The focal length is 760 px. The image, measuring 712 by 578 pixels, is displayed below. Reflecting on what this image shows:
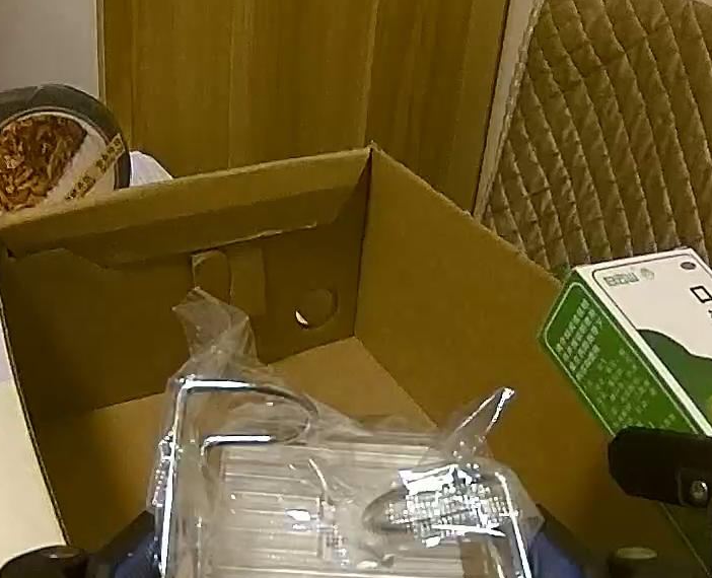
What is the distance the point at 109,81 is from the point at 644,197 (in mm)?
525

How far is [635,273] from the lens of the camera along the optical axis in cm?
21.6

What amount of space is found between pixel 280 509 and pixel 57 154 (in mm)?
430

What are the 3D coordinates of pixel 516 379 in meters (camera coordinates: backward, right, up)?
(-0.348, 0.075, -0.042)

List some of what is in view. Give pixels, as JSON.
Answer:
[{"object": "open brown cardboard box", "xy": [204, 298]}, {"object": "ridged transparent tray", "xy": [346, 552]}]

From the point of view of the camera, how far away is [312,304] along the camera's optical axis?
44.5 cm

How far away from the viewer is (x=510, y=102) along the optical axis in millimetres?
834

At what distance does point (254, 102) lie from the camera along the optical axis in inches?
29.75

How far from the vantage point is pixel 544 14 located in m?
0.773

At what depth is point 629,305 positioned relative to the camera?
0.204 metres

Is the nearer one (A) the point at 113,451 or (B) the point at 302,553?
(B) the point at 302,553

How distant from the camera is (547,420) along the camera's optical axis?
1.098ft

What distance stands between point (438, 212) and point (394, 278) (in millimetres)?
64

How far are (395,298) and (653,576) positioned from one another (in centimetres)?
33.9

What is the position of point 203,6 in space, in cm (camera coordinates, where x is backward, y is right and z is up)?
(-66.7, -14.2, 26.6)

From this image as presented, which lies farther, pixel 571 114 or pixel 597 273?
pixel 571 114

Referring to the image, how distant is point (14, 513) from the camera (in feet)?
1.107

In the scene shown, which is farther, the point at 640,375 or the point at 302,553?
the point at 640,375
